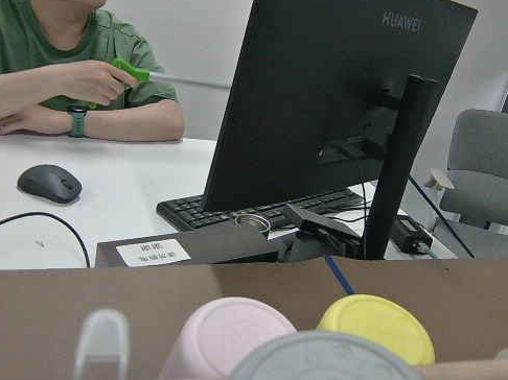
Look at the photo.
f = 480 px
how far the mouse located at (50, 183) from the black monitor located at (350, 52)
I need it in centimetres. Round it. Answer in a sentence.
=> From the mouse located at (50, 183) to the black monitor located at (350, 52) it is 53 cm.
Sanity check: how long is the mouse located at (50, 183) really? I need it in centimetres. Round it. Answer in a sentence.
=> The maximum extent of the mouse located at (50, 183) is roughly 10 cm.
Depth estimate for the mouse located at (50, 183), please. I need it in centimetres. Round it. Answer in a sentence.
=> The z-distance from the camera to the mouse located at (50, 183) is 79 cm.
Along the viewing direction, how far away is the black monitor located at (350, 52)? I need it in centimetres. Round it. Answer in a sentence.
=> From the lens, the black monitor located at (350, 52) is about 62 cm away.
